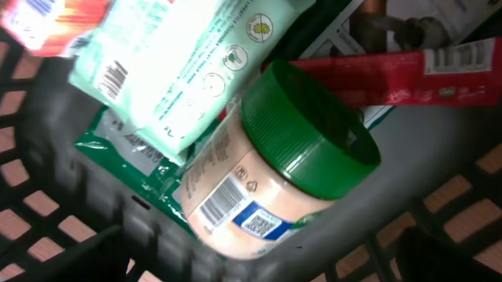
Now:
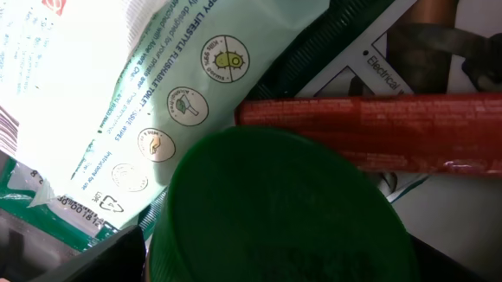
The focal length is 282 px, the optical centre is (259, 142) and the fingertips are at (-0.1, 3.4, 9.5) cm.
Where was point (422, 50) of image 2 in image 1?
[370, 28]
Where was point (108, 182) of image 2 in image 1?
[177, 114]
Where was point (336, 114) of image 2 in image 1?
[321, 67]
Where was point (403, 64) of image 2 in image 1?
[360, 36]
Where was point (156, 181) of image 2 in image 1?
[209, 111]
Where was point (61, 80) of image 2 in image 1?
[163, 42]
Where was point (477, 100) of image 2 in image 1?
[400, 54]
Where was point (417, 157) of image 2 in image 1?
[371, 90]
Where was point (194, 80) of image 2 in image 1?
[241, 41]
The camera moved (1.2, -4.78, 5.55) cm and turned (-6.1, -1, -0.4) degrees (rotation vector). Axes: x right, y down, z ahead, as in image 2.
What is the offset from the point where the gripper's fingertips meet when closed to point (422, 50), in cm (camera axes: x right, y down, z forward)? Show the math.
Match in image 1: (370, 28)
Lens distortion: small
Without the rotation = (370, 28) rotated by (6.1, 1, 0.4) degrees = (383, -9)
Shift in y = -9 - 50 = -59 px
Pixels from centre = -9 - 142 = -151 px
Depth = (focal length * move down - pixels from centre * move ahead) / shift = (282 * (-4.78) - (-151) * 5.55) / (-59) = (-1347.96 - (-838.05)) / (-59) = -509.91 / (-59) = 8.6 cm
Right of the camera = (x - centre x) * depth / focal length = (422 - 259) * 8.6 / 282 = 5.0 cm
Down from the camera = (y - centre y) * depth / focal length = (50 - 142) * 8.6 / 282 = -2.8 cm
Offset = (right, down, depth) - fingertips = (5.0, -2.8, 8.6) - (-0.1, 3.4, 9.5) = (5.1, -6.2, -0.9) cm
Between the fingers? no
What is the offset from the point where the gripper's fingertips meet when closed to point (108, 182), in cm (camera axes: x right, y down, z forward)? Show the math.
Match in image 1: (177, 114)
Lens distortion: small
Without the rotation = (177, 114) rotated by (6.1, 1, 0.4) degrees = (181, 83)
Shift in y = 83 - 182 = -99 px
Pixels from centre = 83 - 142 = -59 px
Depth = (focal length * move down - pixels from centre * move ahead) / shift = (282 * (-4.78) - (-59) * 5.55) / (-99) = (-1347.96 - (-327.45)) / (-99) = -1020.51 / (-99) = 10.3 cm
Right of the camera = (x - centre x) * depth / focal length = (108 - 259) * 10.3 / 282 = -5.5 cm
Down from the camera = (y - centre y) * depth / focal length = (182 - 142) * 10.3 / 282 = 1.5 cm
Offset = (right, down, depth) - fingertips = (-5.5, 1.5, 10.3) - (-0.1, 3.4, 9.5) = (-5.4, -1.9, 0.8) cm
Between the fingers? no
